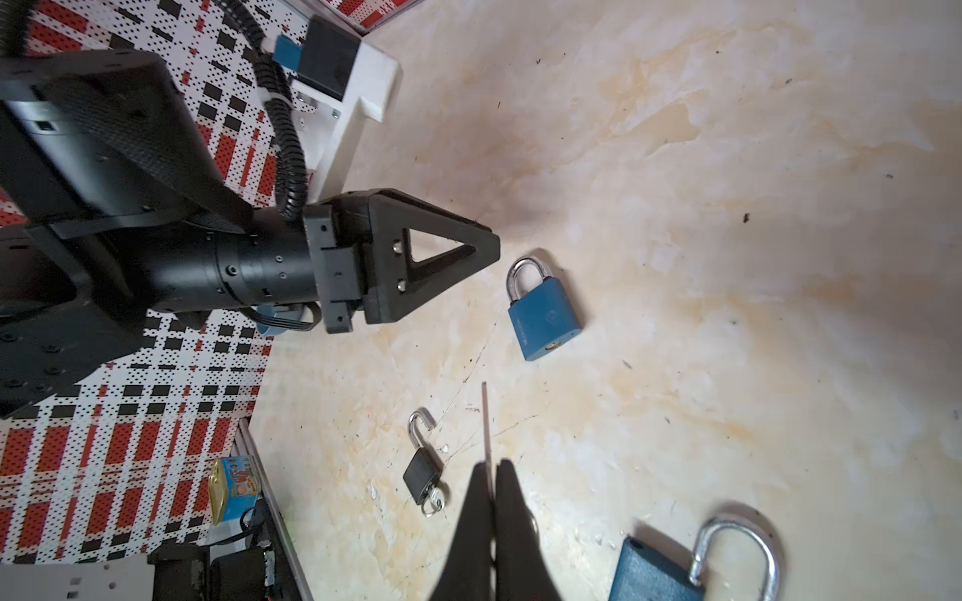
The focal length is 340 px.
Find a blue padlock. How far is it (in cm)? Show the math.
Position in the image: (542, 316)
Edge pixels: (509, 316), (565, 292)
Size in the image = √((565 − 509)² + (316 − 292)²) = 61 px
Real size ≈ 4.3 cm
Distance from the camera = focal length × real size ÷ size in the image = 340 × 4.3 ÷ 61 = 24.0 cm
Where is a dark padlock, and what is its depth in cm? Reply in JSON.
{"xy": [422, 474], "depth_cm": 28.3}
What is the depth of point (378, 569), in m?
0.317
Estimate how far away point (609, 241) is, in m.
0.222
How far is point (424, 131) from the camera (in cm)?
40.2
